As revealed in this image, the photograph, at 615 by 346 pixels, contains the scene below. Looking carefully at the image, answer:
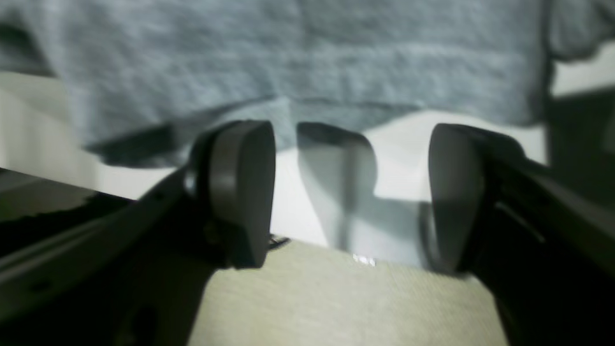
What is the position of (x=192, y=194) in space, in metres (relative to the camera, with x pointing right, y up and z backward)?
(-0.025, -0.005, -0.082)

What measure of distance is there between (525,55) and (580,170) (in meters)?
0.04

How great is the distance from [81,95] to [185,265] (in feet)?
0.29

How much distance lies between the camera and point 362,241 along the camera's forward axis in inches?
5.74

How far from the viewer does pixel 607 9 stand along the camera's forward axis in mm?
79

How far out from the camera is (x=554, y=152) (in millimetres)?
103

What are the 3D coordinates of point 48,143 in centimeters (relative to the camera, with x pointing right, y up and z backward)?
(-14.9, 1.8, -22.0)

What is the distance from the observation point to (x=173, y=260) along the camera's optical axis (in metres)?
0.07

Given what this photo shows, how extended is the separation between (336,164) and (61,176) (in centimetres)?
17.6

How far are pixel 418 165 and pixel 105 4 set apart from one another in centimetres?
11.6

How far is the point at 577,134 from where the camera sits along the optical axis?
98mm

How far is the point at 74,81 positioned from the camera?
130 millimetres

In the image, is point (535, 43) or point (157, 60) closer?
point (535, 43)

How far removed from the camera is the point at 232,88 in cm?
12.6

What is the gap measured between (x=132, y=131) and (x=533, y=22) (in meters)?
0.14

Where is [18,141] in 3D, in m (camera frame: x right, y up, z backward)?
(-0.176, 0.020, -0.234)

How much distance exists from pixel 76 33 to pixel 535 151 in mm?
156

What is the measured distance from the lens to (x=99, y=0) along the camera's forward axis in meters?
0.12

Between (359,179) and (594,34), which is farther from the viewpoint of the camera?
(359,179)

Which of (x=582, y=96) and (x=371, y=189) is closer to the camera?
(x=582, y=96)

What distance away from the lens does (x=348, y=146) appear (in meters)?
0.14
